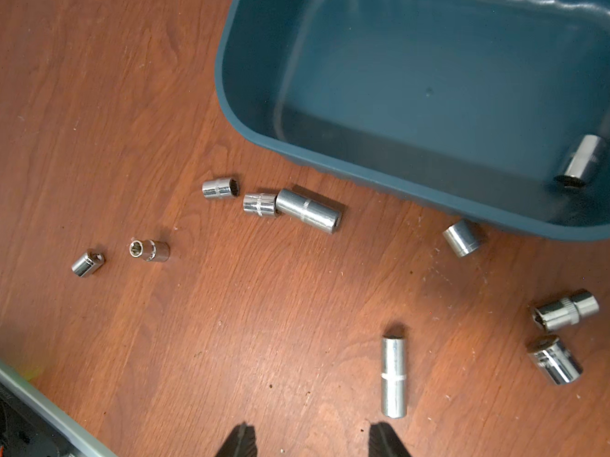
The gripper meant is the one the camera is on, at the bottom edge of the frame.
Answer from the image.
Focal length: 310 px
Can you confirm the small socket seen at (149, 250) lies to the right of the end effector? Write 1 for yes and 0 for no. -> 0
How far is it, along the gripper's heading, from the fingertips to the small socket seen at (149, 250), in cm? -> That'd be 16.7cm.
